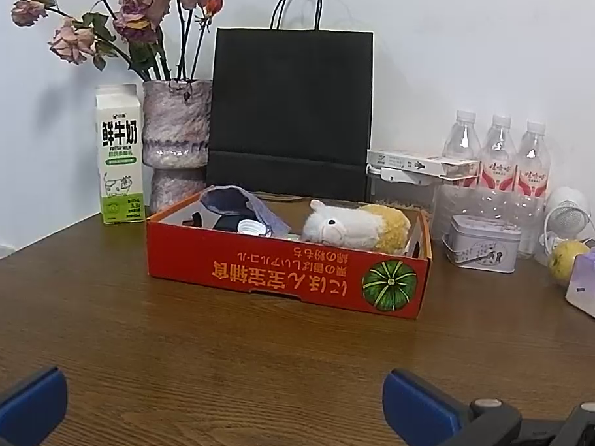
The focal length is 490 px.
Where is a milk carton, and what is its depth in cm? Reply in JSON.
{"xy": [118, 108], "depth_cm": 75.6}
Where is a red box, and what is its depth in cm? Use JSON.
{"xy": [354, 279], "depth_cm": 50.7}
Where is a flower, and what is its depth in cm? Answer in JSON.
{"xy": [74, 43], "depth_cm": 66.6}
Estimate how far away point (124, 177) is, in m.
0.80
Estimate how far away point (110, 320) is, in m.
0.49
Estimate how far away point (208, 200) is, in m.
0.62
